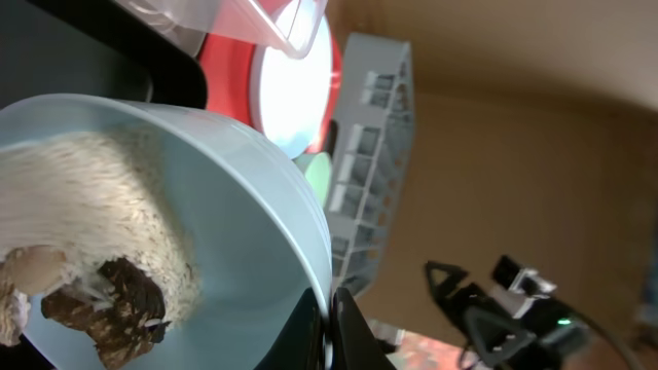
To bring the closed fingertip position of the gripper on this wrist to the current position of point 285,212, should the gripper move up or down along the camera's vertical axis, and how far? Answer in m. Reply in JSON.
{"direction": "up", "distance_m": 0.027}

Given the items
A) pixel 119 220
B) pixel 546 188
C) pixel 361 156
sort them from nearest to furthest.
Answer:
pixel 119 220 → pixel 361 156 → pixel 546 188

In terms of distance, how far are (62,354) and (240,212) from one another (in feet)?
0.267

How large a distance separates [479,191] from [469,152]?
0.125 m

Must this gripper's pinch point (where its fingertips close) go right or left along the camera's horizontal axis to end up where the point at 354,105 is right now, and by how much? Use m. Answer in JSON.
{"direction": "right", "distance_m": 0.042}

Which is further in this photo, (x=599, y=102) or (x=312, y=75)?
(x=599, y=102)

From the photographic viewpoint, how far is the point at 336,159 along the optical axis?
1.812ft

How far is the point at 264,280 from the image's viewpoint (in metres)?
0.137

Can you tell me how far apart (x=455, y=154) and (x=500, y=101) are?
202 millimetres

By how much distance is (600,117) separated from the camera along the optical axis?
93.1 centimetres

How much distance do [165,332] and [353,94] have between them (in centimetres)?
48.9

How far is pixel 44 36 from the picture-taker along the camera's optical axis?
0.164 metres

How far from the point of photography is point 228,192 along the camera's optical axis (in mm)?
126

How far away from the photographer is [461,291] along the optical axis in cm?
48.2

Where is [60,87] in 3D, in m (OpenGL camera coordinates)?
(-0.143, 0.052, -0.176)

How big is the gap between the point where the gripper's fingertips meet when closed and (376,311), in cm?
104.5

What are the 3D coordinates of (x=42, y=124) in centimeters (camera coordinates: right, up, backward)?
(-8.9, 1.9, -10.2)

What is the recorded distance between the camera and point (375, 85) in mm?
559

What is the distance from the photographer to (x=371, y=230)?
36.43 inches

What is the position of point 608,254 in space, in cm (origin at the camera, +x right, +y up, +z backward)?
(76.6, -18.7, -90.7)

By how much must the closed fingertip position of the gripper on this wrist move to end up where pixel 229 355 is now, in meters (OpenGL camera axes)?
(-0.039, -0.035, -0.039)

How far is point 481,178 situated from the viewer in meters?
1.017

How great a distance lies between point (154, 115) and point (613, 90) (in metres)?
1.036

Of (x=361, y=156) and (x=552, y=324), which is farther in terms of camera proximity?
(x=361, y=156)

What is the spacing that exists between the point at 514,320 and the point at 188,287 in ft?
1.332

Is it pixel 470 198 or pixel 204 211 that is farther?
pixel 470 198

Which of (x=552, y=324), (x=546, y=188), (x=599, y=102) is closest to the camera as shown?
(x=552, y=324)
